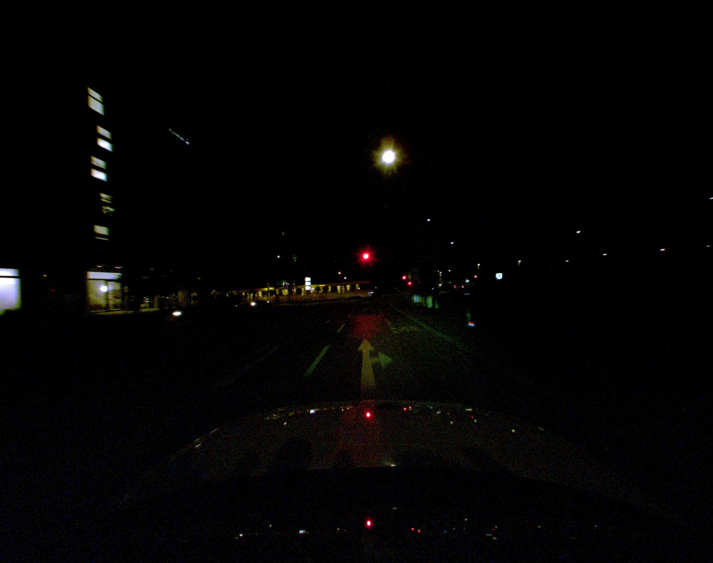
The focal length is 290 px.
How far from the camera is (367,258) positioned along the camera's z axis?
3706 centimetres

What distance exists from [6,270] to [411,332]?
28.6 m

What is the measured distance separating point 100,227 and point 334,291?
35.3 metres

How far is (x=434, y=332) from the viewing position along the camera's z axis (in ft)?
33.0

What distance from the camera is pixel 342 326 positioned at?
1304cm

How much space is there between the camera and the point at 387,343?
332 inches

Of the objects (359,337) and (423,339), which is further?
(359,337)

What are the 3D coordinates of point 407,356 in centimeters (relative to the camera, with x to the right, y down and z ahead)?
(122, 173, 673)

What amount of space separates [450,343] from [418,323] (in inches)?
189

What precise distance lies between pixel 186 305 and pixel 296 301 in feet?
91.9

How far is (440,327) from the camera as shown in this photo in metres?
10.4

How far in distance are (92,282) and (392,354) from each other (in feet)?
95.1

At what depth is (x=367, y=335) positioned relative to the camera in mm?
9981

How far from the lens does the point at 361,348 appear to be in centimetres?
773

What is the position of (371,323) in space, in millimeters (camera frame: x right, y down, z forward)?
(768, 1975, 13717)

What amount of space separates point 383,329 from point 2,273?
1094 inches

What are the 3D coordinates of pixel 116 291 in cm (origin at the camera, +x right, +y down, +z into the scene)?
(-2116, 87, 2714)

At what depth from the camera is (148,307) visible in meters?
30.4

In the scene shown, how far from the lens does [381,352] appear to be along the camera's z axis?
7.14m
